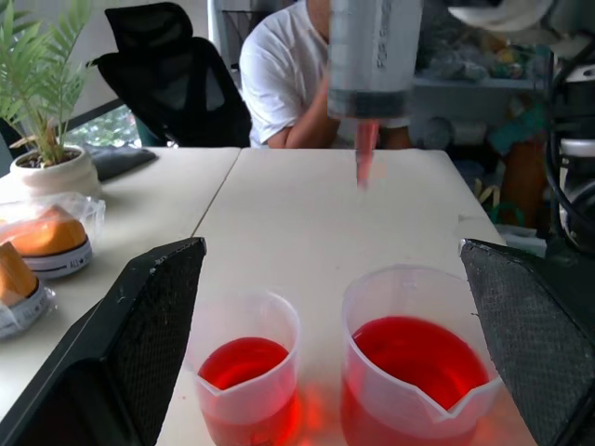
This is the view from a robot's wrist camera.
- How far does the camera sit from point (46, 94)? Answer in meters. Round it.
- 0.44 m.
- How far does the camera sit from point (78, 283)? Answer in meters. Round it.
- 0.38 m.
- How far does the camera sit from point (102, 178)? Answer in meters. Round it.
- 0.60 m.
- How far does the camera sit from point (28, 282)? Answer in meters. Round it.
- 0.33 m.
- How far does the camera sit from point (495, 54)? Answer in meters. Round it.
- 1.39 m.
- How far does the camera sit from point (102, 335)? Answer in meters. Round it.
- 0.06 m.
